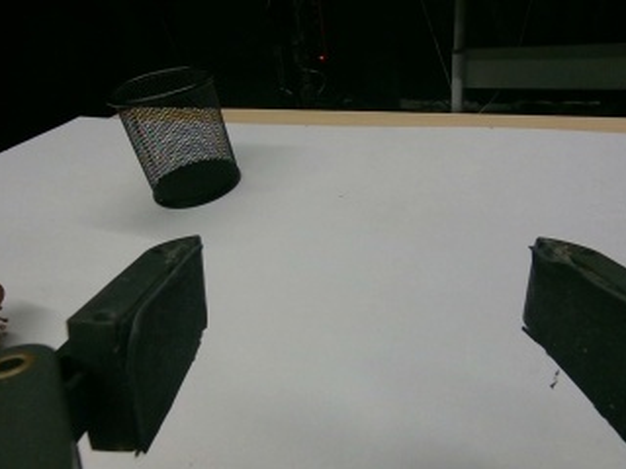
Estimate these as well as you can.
Q1. Could you estimate how far the spot at 30,231 is from the camera? Round it.
A1. About 0.39 m.

Q2. For the spot at 171,63 and the spot at 589,235, whose distance to the camera is larger?
A2. The spot at 171,63 is farther.

Q3. At what distance from the camera does the spot at 343,85 appear? Round it.
A3. The camera is 1.90 m from the spot at 343,85.

Q4. Quick one: depth of the spot at 439,215? Round it.
A4. Somewhere near 0.30 m.

